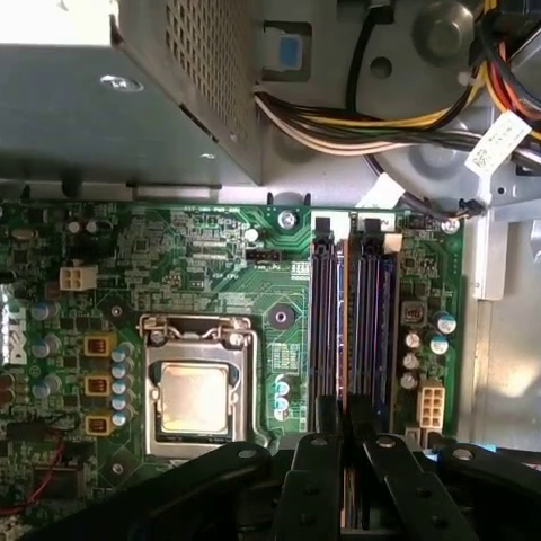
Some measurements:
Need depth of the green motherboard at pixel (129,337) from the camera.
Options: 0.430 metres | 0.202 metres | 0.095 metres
0.202 metres
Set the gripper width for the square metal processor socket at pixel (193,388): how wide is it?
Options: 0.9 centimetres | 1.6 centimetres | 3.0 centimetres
3.0 centimetres
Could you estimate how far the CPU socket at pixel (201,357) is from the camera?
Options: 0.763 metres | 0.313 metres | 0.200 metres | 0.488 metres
0.200 metres
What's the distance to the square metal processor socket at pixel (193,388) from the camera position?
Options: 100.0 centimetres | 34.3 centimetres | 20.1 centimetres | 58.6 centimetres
20.1 centimetres
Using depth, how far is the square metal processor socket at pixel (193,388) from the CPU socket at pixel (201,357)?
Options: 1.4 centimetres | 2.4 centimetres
1.4 centimetres
